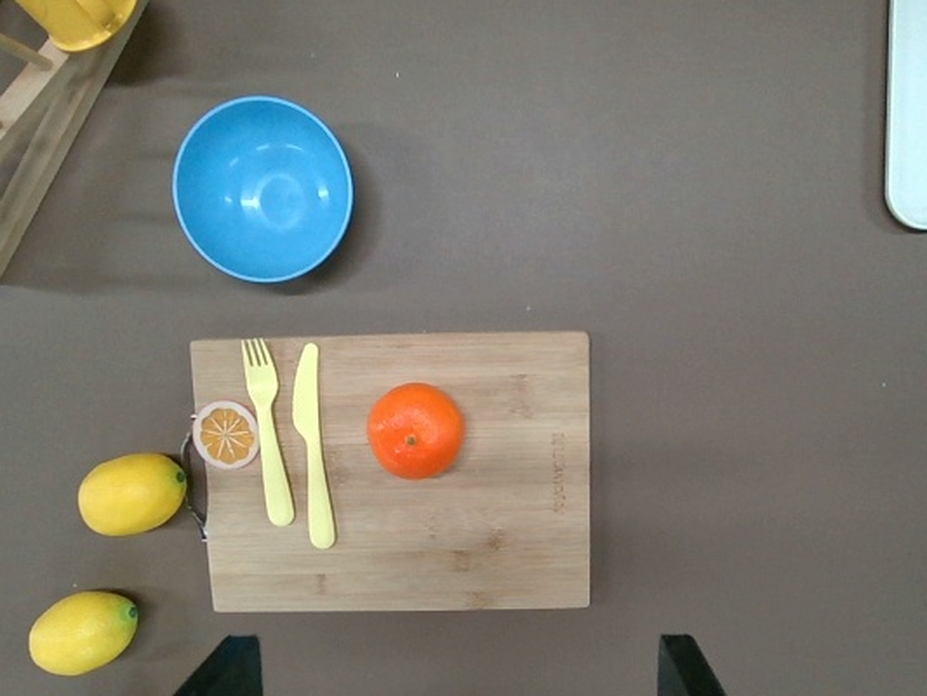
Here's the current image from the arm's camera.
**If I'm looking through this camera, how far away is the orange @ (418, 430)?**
The camera is 19.9 in from the orange @ (418, 430).

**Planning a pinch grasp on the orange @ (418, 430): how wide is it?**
Around 2.9 in across.

